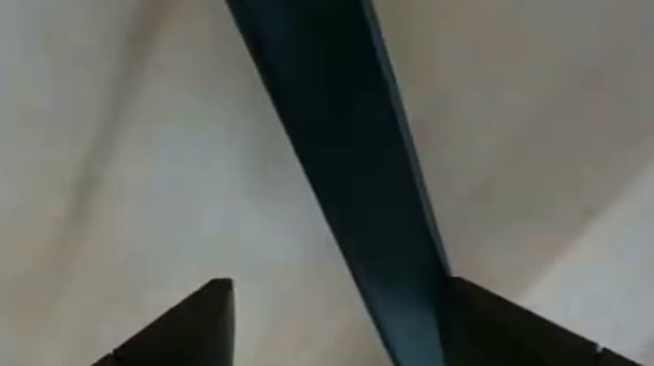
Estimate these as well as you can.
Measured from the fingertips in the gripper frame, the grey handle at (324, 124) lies 6 millimeters to the left, 36 millimeters up and 4 millimeters back.
